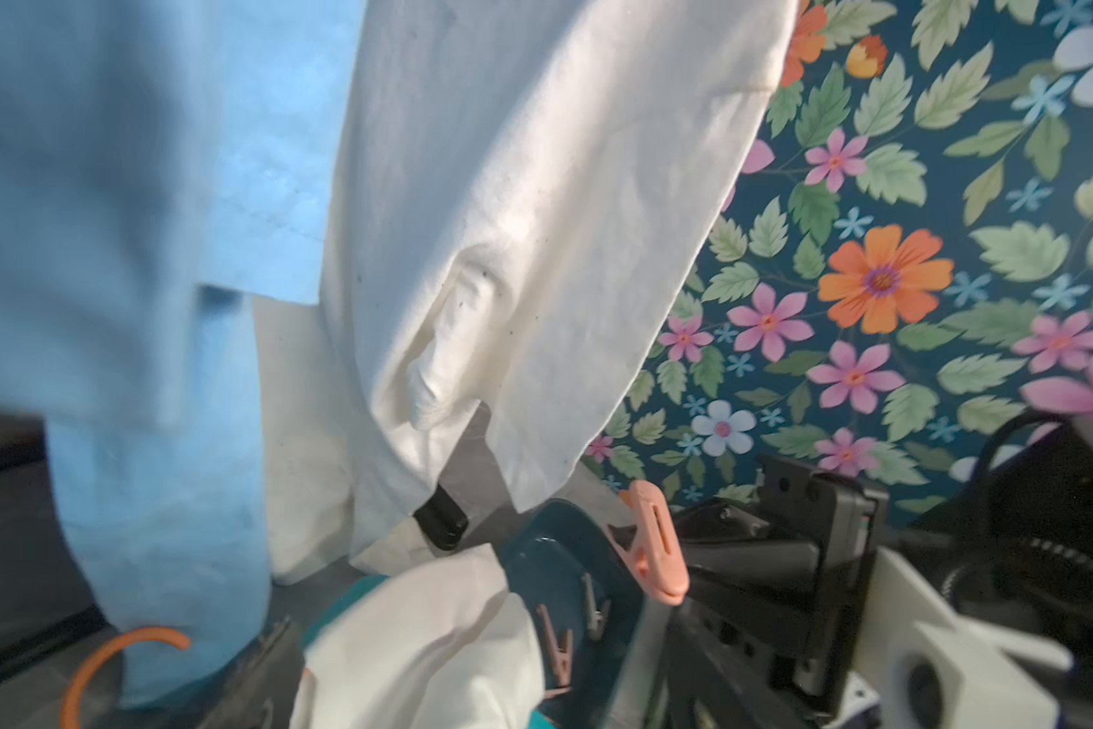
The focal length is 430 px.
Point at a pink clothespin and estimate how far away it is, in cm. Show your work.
Location: (652, 560)
Edges: (618, 554), (676, 536)
Span in pixels = sqrt((676 - 618)^2 + (554 - 536)^2) = 61 px
Real span: about 2.7 cm
Distance = focal length * real span / span in pixels = 430 * 2.7 / 61 = 19.0 cm
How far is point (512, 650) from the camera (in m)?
0.308
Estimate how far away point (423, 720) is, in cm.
27.6
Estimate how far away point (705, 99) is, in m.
0.160
